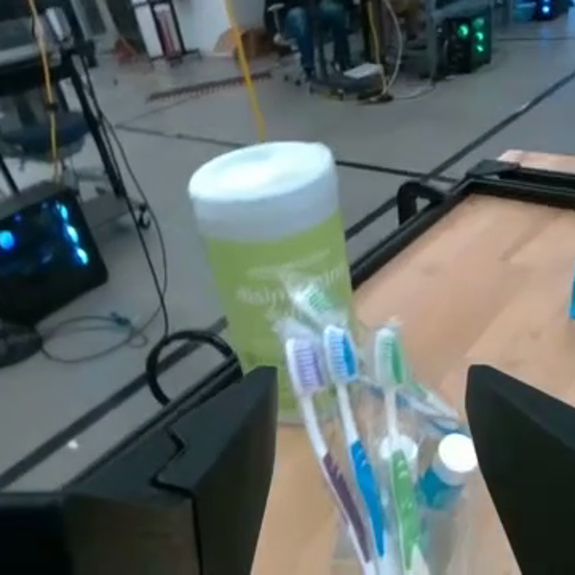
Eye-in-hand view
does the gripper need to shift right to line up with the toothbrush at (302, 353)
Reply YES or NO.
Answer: NO.
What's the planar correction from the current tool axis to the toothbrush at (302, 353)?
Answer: 2.1 centimeters left, 6.8 centimeters down.
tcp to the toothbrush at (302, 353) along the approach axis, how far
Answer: Approximately 14.9 centimeters.
